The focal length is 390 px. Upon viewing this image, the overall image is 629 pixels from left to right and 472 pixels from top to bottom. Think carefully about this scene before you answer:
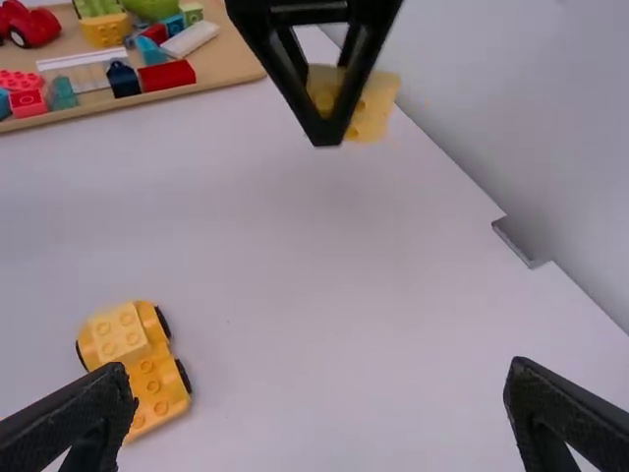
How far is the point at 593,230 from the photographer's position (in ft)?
1.224

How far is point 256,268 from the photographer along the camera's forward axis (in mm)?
353

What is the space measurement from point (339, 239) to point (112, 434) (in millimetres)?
307

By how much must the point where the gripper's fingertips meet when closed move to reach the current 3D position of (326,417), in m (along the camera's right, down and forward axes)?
(0.007, 0.096, 0.190)

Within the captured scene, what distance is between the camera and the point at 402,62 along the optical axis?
528 mm

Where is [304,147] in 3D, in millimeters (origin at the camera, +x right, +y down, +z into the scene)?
(-14, -111, 458)

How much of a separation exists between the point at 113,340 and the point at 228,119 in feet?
0.995

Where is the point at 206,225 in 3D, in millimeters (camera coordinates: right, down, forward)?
(-106, -15, 376)

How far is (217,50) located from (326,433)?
521 mm

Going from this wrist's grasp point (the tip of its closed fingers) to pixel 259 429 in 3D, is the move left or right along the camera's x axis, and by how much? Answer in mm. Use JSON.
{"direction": "left", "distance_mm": 41}

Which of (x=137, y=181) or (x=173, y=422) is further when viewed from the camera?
(x=137, y=181)

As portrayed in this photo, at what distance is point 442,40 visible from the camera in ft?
1.502

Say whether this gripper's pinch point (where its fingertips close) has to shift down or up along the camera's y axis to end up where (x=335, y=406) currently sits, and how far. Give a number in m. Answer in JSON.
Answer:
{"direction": "down", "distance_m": 0.090}

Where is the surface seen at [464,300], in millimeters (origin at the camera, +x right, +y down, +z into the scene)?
(138, 55, 357)

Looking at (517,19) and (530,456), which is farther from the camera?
(517,19)

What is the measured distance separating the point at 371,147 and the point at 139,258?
29.1 cm

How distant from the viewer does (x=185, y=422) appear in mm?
273

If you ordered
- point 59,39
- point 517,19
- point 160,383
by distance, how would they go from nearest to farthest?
point 160,383 → point 517,19 → point 59,39

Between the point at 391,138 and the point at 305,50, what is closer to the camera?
the point at 391,138

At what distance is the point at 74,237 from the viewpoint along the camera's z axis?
352mm

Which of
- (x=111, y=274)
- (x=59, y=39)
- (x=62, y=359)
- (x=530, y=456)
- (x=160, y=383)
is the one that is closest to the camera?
(x=530, y=456)

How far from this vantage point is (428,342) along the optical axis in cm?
32.8

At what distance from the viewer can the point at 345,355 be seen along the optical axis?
31.4 cm

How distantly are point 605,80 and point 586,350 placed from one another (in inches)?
9.23

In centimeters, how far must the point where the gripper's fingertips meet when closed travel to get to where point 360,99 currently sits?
14.7

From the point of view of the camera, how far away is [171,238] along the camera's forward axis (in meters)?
0.362

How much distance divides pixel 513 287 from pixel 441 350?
0.353ft
